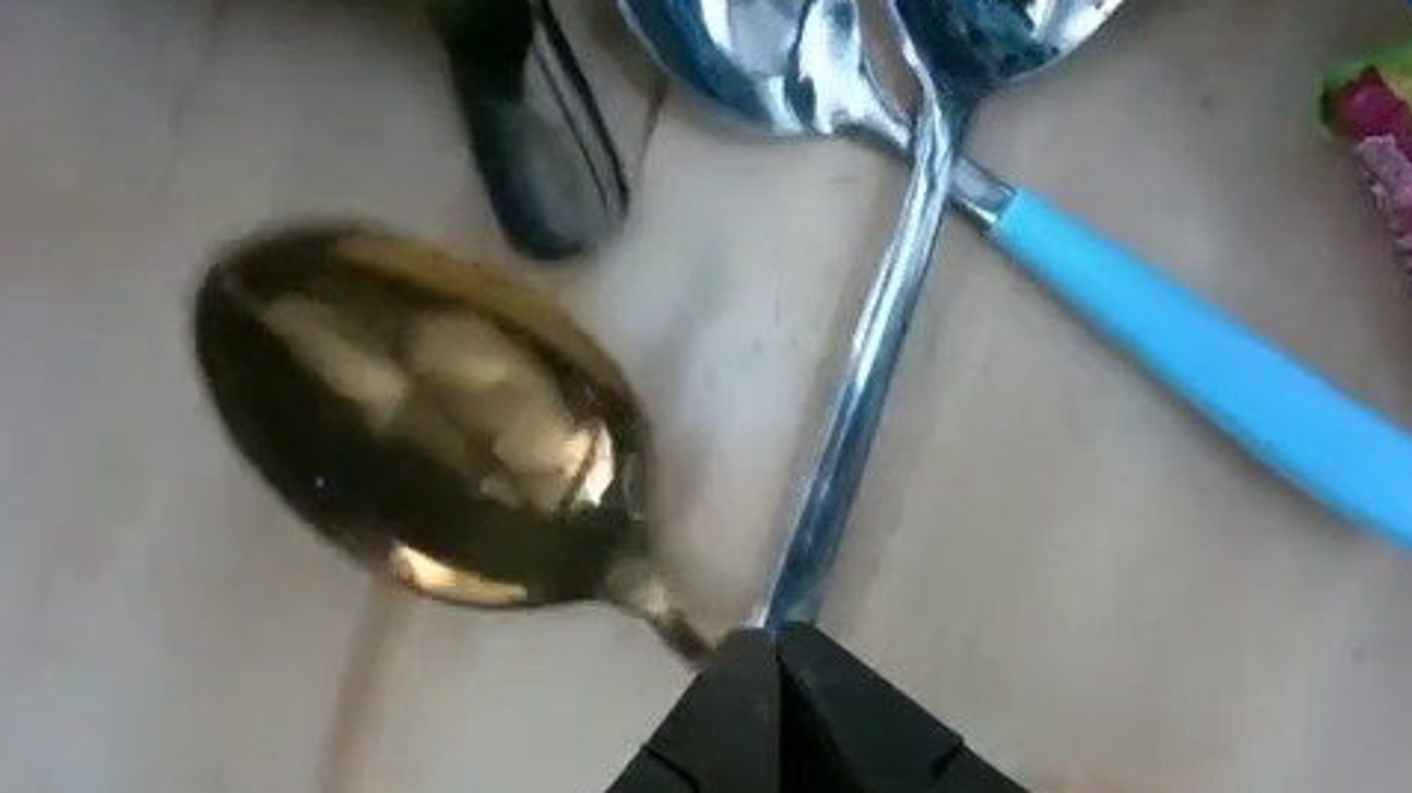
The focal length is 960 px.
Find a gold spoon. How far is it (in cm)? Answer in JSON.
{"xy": [427, 409], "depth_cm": 11.5}
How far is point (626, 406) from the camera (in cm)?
12.7
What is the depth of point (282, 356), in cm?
11.3
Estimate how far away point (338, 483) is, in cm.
11.6
